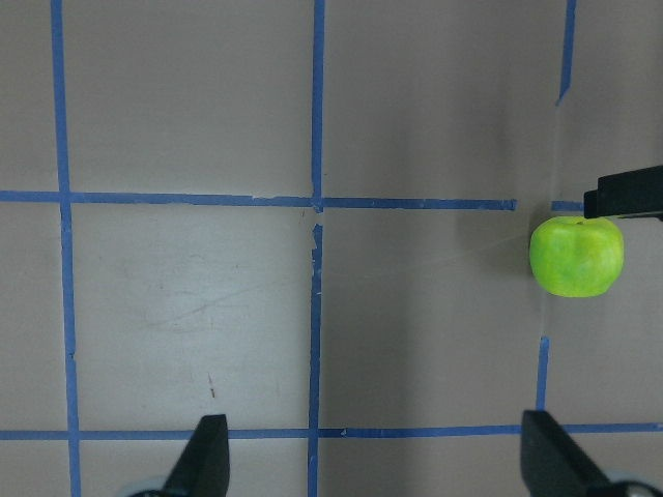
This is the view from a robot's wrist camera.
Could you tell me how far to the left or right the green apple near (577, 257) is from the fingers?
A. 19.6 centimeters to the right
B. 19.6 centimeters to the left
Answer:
A.
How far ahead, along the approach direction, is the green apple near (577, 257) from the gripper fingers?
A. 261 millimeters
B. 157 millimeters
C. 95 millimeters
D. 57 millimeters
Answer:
A.
